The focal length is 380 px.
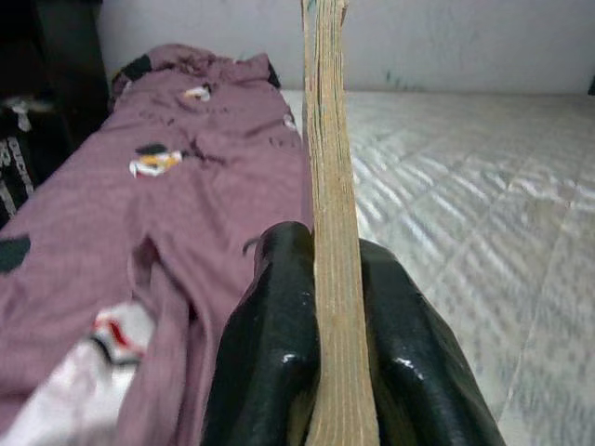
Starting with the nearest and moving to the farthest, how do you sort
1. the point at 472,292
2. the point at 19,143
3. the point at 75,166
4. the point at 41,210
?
the point at 472,292, the point at 41,210, the point at 75,166, the point at 19,143

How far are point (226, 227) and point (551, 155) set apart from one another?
2.417 ft

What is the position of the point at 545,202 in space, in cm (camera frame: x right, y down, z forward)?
(39.0, -3.2, 59.5)

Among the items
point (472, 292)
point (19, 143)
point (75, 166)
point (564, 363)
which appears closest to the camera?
point (564, 363)

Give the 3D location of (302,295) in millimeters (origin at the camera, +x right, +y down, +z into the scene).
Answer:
(0, 13, 64)

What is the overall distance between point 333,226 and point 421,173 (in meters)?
0.645

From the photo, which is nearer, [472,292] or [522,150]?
[472,292]

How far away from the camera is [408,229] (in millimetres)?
500

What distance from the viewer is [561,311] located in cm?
37.1

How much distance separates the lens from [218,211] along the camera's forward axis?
1.546 ft

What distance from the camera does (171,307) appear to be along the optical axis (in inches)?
8.96

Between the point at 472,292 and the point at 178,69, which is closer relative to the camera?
the point at 472,292

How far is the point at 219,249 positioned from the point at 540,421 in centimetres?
31.0

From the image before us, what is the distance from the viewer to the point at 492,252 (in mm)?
461

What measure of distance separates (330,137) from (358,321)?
43 millimetres

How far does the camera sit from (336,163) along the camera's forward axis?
0.083m

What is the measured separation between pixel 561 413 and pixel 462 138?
71.3 cm

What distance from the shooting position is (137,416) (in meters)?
0.173

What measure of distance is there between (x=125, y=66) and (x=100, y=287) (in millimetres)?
1048

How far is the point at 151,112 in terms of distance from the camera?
0.847 m

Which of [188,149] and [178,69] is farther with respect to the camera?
[178,69]

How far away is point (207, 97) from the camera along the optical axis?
3.188ft

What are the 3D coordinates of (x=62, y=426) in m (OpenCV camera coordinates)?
(-0.112, 0.097, 0.178)
